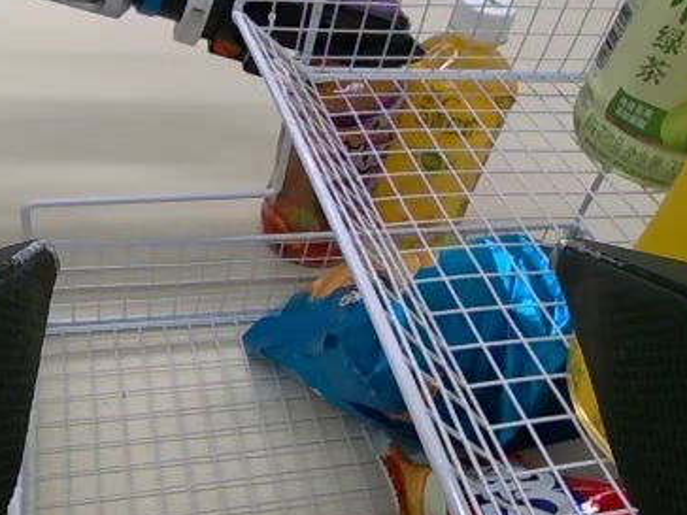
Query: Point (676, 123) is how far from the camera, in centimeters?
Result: 24.8 cm.
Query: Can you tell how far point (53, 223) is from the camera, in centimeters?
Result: 38.8 cm.
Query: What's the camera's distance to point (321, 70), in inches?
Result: 11.6 in.
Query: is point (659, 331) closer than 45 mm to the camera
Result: No.
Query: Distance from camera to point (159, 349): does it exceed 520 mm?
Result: No.
